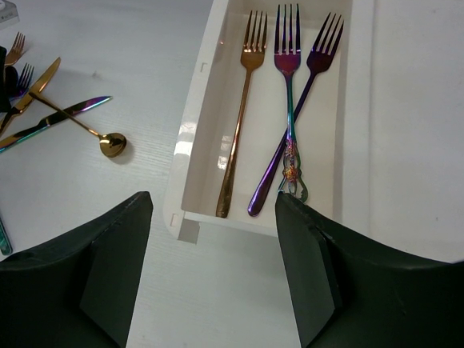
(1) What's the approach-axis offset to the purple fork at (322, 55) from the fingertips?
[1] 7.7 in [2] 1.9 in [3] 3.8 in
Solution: 1
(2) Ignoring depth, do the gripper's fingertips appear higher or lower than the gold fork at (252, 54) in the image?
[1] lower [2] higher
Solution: 1
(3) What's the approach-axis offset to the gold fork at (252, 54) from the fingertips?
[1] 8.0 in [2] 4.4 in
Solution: 1
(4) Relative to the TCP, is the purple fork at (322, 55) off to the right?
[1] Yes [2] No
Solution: 1
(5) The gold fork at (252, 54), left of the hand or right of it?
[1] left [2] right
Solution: 2
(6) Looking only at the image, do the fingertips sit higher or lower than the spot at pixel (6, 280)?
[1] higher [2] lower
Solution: 1
